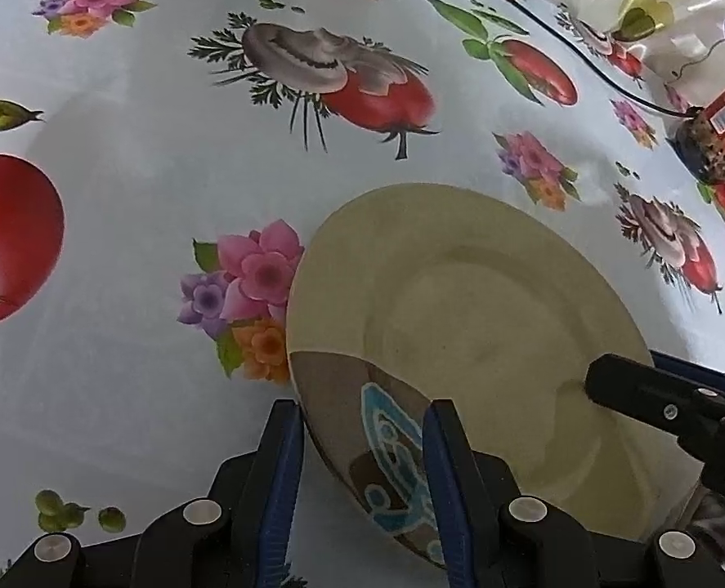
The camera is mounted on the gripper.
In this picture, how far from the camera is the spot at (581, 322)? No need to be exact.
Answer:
19 cm
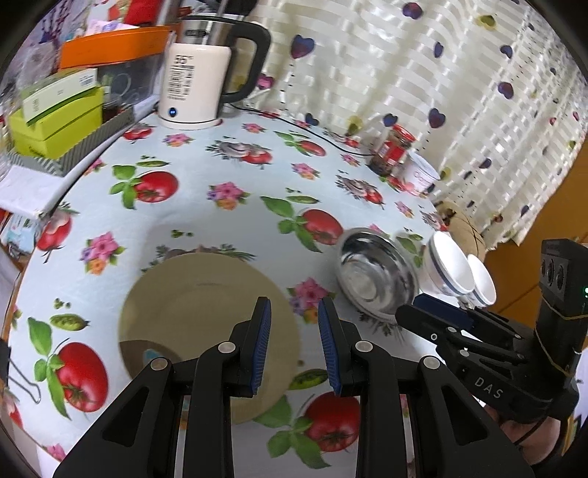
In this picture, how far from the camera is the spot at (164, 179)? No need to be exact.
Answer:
27 cm
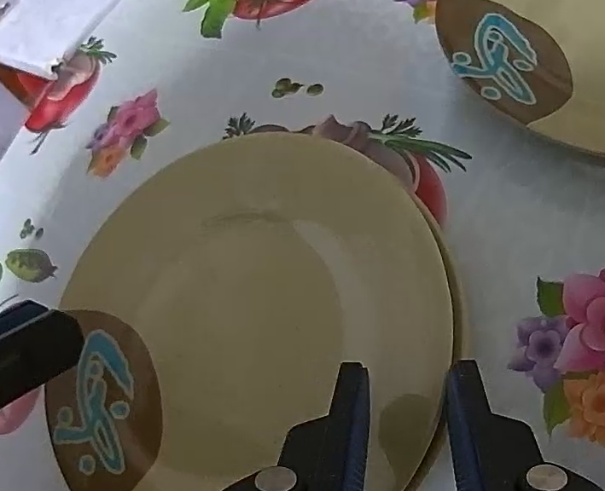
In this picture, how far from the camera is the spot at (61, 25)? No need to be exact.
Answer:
39 cm
